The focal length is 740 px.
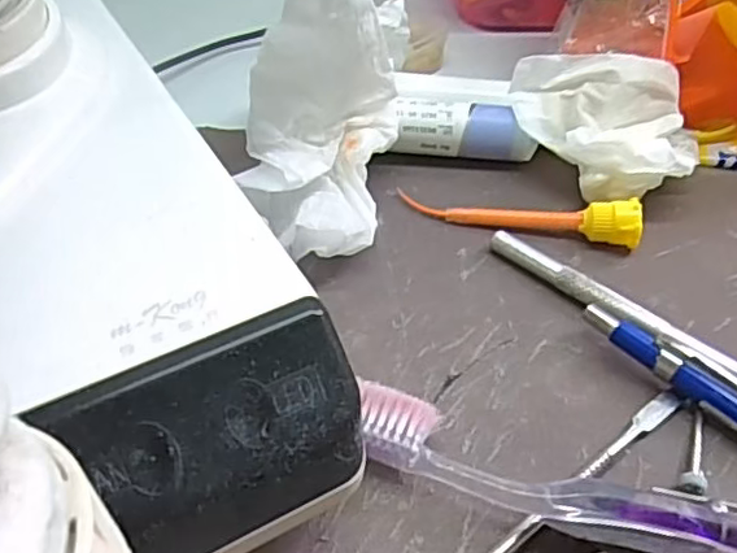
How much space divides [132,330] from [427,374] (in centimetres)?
10.7

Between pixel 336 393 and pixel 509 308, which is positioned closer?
pixel 336 393

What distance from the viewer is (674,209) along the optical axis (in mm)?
298

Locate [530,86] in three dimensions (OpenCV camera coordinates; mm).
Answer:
(65, -77, 302)

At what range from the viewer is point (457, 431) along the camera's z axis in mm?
223

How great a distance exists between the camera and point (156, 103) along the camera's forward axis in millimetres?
220

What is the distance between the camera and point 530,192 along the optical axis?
301 millimetres

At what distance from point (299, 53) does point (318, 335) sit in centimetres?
11.8

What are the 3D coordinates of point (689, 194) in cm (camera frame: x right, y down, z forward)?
(12.9, -3.3, 30.3)

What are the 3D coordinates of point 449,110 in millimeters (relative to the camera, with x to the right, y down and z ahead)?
(32, -66, 300)

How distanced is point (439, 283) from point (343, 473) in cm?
10.4

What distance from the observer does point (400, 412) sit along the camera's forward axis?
0.210 m

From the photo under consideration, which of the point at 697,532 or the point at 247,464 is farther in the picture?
the point at 697,532

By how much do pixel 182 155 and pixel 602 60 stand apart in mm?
180

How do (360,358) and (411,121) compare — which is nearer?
(360,358)

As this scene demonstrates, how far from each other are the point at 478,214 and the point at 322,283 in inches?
2.64

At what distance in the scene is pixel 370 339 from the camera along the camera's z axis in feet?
0.809

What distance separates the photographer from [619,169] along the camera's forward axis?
281 millimetres

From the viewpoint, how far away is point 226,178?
0.201m

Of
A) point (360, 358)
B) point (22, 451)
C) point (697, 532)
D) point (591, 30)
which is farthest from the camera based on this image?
point (591, 30)

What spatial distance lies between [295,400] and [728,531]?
0.379ft

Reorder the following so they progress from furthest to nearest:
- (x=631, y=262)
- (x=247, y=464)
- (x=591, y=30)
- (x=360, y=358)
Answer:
1. (x=591, y=30)
2. (x=631, y=262)
3. (x=360, y=358)
4. (x=247, y=464)

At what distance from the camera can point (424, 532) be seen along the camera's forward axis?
201mm
